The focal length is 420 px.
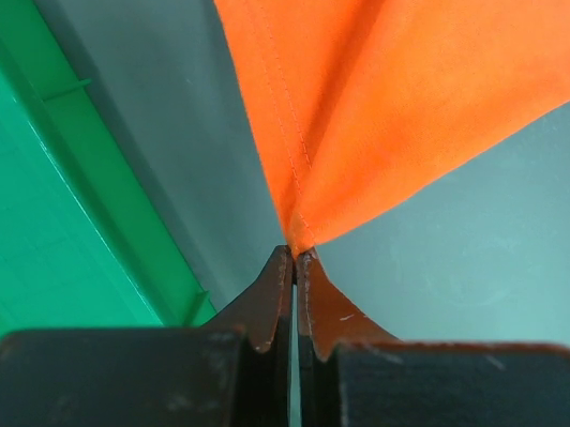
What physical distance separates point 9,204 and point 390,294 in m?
0.222

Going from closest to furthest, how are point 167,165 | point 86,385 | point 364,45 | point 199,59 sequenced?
1. point 86,385
2. point 364,45
3. point 199,59
4. point 167,165

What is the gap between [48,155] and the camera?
0.150 m

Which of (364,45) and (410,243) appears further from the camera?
(410,243)

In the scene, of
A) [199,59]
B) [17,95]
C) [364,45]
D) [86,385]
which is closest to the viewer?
[86,385]

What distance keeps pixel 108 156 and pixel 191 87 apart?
0.052m

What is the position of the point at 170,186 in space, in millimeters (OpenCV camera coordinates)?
(-60, -14, 222)

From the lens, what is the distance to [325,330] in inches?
3.06

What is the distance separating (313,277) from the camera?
11.1 cm

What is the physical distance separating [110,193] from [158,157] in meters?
0.034

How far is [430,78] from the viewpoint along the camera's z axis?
0.575 ft

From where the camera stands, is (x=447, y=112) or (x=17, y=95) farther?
(x=447, y=112)

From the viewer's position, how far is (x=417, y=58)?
0.566ft

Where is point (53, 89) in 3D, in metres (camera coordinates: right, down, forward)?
(-0.098, -0.052, 0.175)

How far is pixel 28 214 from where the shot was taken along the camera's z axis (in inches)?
9.44

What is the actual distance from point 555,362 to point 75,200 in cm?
16.0

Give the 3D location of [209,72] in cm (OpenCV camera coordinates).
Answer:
(-3.5, -6.5, 19.1)

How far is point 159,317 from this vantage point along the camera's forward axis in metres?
0.182

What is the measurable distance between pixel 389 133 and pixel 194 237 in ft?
0.395

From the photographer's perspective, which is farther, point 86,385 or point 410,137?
point 410,137

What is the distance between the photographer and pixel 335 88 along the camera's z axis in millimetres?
175

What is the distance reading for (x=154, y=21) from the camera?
184 millimetres

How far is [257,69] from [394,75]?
0.058 m
